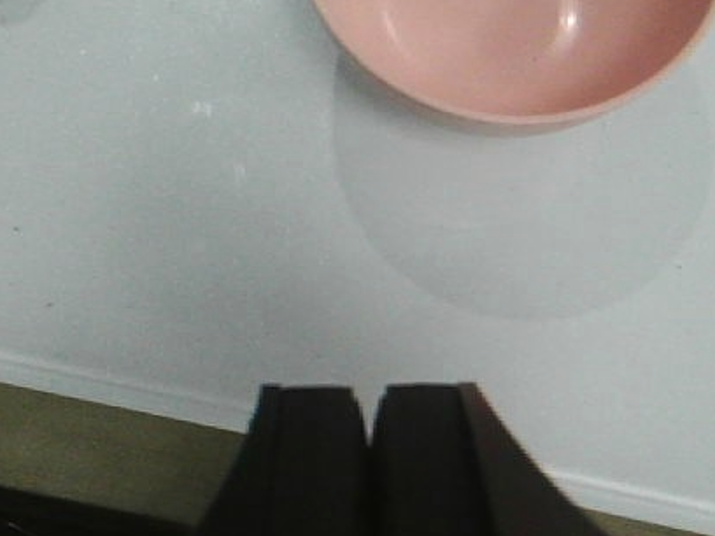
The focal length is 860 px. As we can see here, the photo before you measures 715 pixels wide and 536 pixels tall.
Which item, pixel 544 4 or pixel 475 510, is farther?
pixel 544 4

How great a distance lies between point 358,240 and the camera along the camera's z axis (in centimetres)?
29.3

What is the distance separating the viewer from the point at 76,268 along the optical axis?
28.8 centimetres

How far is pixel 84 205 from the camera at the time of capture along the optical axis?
0.293 metres

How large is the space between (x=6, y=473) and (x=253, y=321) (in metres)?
0.899

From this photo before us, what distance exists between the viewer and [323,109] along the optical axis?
11.97 inches

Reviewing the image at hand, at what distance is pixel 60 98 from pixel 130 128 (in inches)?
1.08

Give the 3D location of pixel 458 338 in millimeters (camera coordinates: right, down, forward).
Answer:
(33, 23, 285)

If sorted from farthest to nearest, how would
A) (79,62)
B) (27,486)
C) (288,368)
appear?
(27,486) → (79,62) → (288,368)

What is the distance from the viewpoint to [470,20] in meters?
0.289

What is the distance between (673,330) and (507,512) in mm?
225

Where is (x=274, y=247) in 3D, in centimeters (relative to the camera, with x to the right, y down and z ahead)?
(-2.8, -0.7, 29.1)

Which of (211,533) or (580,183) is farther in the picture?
(580,183)

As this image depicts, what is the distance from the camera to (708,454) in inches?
10.96

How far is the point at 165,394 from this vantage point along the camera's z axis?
0.912 feet

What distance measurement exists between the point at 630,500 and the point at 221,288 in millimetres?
147

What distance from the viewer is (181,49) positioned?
0.308 metres

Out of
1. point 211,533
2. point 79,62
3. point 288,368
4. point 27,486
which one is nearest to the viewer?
point 211,533

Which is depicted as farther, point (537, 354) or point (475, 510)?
point (537, 354)

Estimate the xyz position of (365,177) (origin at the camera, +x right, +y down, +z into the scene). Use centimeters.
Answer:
(0.3, -3.2, 29.8)

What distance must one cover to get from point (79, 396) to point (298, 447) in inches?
8.02

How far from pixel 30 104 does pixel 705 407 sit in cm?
25.1

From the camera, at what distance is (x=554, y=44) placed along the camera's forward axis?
289 millimetres
